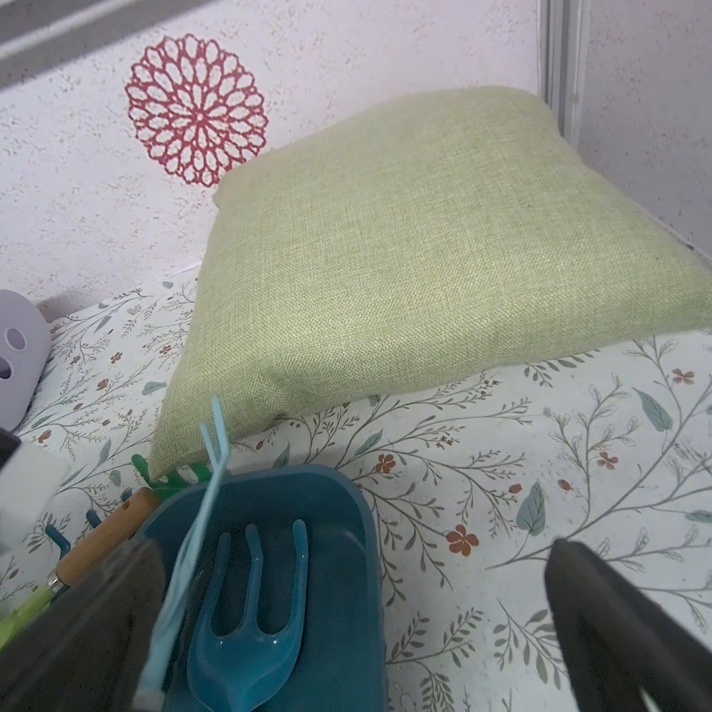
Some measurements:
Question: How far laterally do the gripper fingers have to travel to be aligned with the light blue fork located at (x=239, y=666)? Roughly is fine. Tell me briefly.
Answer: Should be 68 millimetres left.

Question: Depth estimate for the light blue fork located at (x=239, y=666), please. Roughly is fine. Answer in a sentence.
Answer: I'd say 244 millimetres.

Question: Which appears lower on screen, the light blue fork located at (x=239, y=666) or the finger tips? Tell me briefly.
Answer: In the camera image, the light blue fork located at (x=239, y=666) appears lower than the finger tips.

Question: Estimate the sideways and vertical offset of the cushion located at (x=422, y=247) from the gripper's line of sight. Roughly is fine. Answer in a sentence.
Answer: Move 47 millimetres right and 4 millimetres up.

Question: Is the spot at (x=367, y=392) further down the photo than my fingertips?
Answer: No.

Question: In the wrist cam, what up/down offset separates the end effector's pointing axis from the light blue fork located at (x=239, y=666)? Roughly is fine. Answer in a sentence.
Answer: You need 185 millimetres down.

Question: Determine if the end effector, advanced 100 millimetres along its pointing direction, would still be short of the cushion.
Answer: yes

